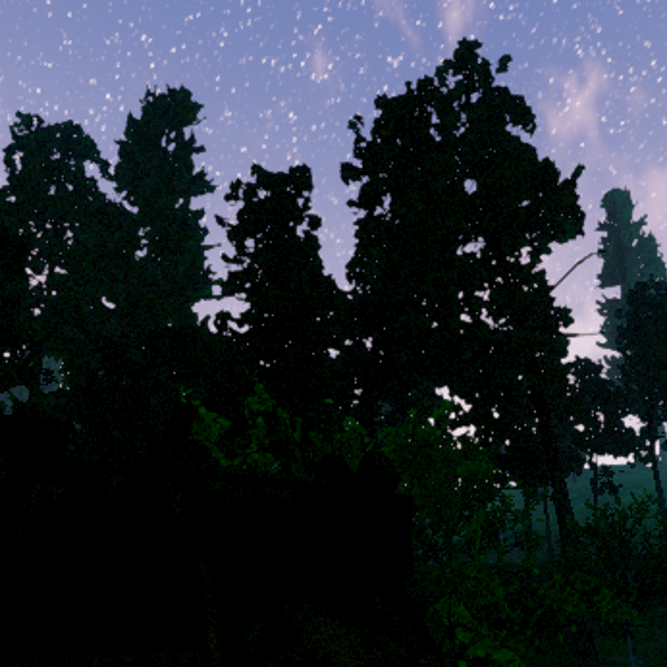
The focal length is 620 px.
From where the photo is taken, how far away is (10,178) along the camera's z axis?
7278 centimetres

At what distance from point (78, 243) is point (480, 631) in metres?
82.5

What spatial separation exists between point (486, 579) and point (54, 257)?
249ft

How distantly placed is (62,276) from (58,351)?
27.6 feet

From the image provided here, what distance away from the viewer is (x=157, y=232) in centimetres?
7673

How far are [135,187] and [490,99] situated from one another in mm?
45153

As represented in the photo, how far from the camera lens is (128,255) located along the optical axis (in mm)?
71831

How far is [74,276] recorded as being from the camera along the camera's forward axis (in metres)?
71.7

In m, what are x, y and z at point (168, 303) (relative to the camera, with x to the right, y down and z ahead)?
(-17.69, -3.05, 71.08)

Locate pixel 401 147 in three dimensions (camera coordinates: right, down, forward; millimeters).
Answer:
(5172, -13494, 46312)

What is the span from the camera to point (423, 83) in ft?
156

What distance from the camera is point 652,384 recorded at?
63602mm

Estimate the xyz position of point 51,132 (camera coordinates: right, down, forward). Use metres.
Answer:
(-33.34, -23.81, 81.95)

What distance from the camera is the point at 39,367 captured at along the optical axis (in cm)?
7464

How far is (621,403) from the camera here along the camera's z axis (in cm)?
6689

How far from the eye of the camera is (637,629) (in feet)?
152
